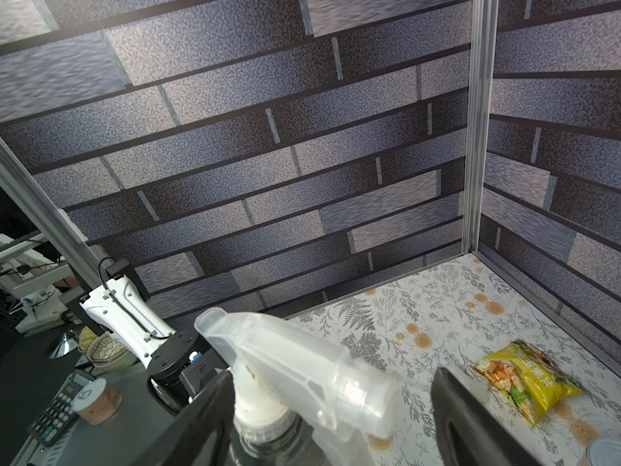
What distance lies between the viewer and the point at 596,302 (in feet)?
1.60

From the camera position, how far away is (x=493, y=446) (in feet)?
0.20

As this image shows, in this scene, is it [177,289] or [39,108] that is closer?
[39,108]

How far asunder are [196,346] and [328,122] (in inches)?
19.89

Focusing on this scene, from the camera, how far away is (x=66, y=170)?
0.58 m

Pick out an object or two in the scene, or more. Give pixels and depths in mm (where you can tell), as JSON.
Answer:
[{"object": "clear-whitish spray nozzle", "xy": [289, 362]}, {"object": "yellow snack bag", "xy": [528, 379], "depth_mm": 448}, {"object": "tin can", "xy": [616, 454]}]

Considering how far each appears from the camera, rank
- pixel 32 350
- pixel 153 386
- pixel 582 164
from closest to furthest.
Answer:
1. pixel 153 386
2. pixel 582 164
3. pixel 32 350

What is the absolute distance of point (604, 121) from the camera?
400mm

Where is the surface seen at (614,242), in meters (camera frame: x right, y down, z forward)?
(0.553, 0.015, 0.430)

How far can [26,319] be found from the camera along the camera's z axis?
1054 mm

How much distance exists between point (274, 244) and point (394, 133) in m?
0.41

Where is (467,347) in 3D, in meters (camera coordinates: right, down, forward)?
(0.359, 0.243, 0.563)

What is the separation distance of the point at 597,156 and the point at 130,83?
34.05 inches

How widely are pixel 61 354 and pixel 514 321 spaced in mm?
1364

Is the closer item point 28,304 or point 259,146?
point 259,146

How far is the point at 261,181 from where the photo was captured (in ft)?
2.12

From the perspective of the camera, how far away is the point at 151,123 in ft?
1.84

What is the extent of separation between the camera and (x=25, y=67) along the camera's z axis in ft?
1.64
